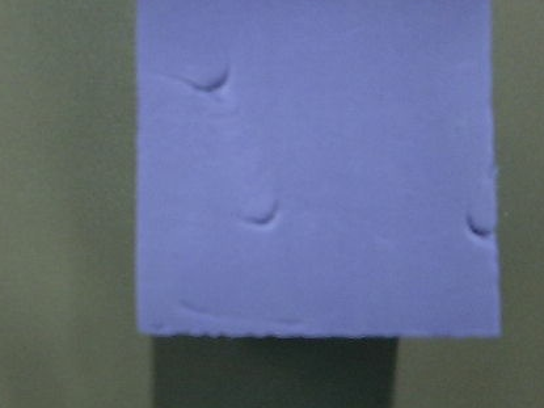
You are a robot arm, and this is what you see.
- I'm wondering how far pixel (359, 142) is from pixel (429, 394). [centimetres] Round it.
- Looks like 9cm.
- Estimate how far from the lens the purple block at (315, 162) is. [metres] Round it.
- 0.10m, roughly.
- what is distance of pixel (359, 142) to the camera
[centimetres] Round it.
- Roughly 10cm from the viewpoint.
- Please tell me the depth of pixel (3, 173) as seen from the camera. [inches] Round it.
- Around 6in.
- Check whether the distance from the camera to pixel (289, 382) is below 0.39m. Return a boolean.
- True
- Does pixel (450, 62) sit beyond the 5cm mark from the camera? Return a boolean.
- True
